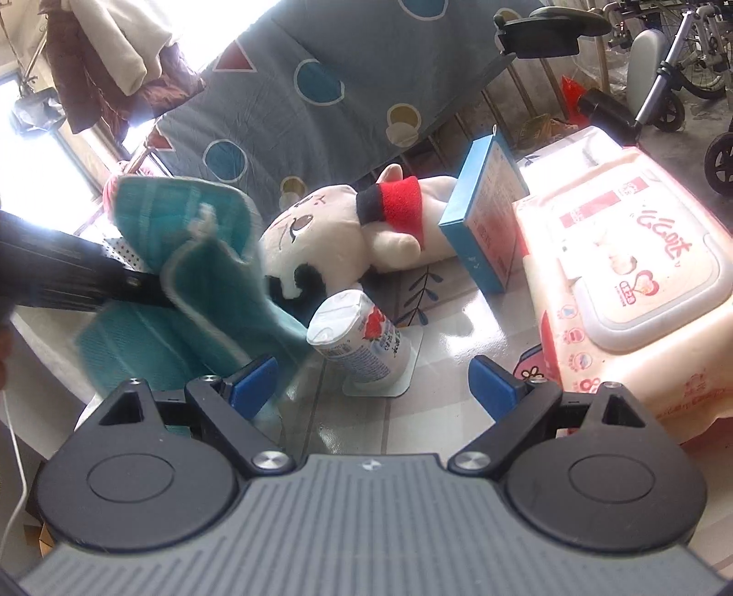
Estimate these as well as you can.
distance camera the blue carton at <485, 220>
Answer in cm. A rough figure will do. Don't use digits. twenty-three centimetres
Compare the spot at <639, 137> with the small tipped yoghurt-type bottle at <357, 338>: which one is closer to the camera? the small tipped yoghurt-type bottle at <357, 338>
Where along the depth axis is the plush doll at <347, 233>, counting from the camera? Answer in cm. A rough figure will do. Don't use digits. twenty-nine centimetres
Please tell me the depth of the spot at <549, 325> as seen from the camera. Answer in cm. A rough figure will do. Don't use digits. sixteen centimetres
